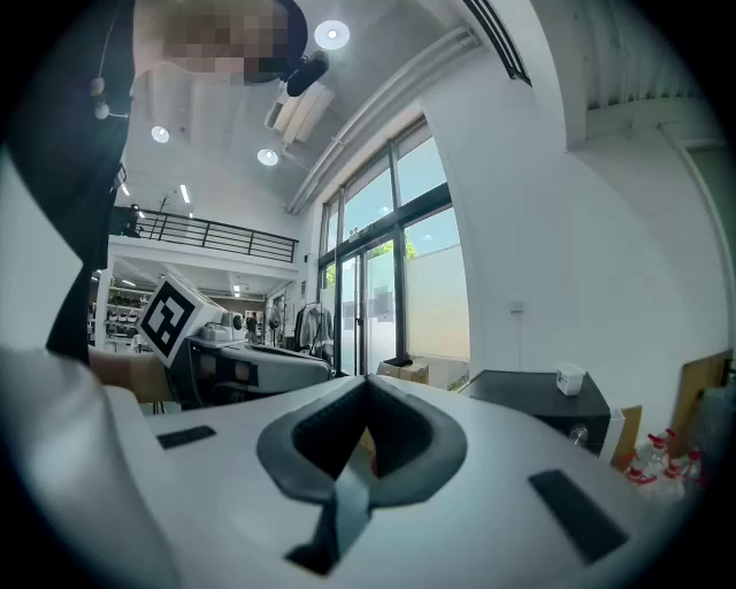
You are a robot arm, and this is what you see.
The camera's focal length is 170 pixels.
Operator: Distance from the point at column 347, row 175 to the point at column 315, row 223?
A) 107 centimetres
B) 211 centimetres
C) 297 centimetres
D) 150 centimetres
Robot: D) 150 centimetres
Operator: i need the depth for the point at column 270, row 181
A) 136 centimetres
B) 76 centimetres
C) 243 centimetres
D) 434 centimetres
Robot: D) 434 centimetres
Operator: What's the camera depth reading for the point at column 416, row 310?
A) 206 centimetres
B) 658 centimetres
C) 116 centimetres
D) 369 centimetres
Robot: A) 206 centimetres
